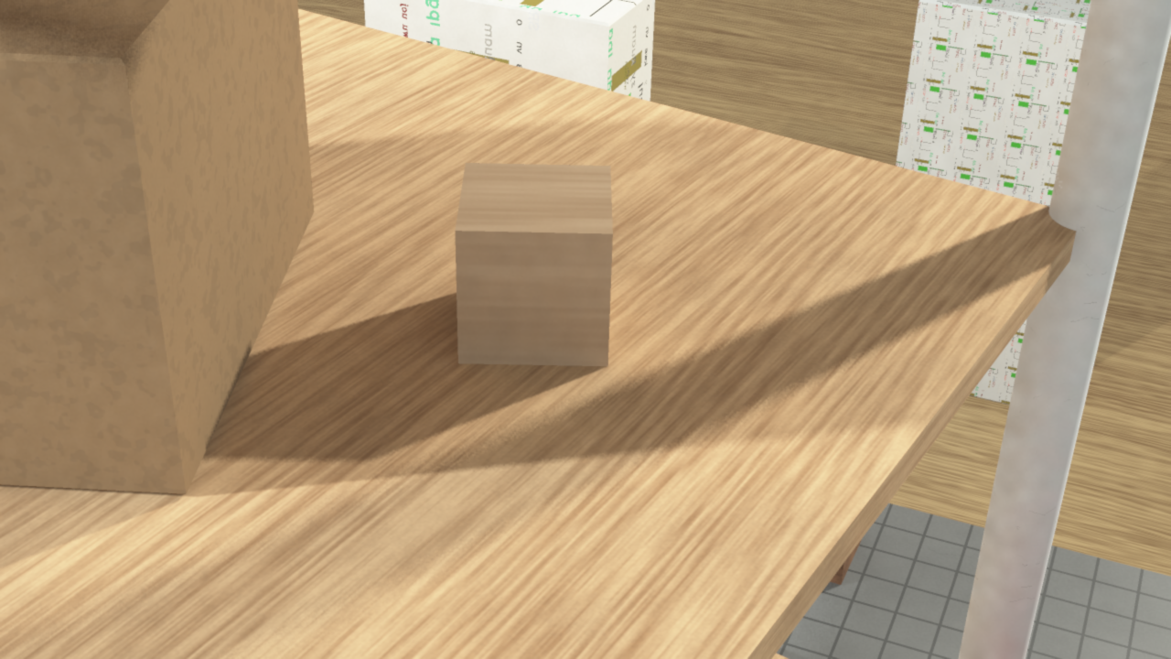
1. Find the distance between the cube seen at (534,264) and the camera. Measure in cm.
29.1 cm
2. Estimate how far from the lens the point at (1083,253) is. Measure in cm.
35.9 cm
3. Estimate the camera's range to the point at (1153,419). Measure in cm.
221.1 cm
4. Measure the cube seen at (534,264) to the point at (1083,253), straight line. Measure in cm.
14.4 cm
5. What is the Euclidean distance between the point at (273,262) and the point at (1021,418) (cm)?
19.3 cm
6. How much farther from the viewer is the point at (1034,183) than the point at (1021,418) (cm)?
166.6 cm
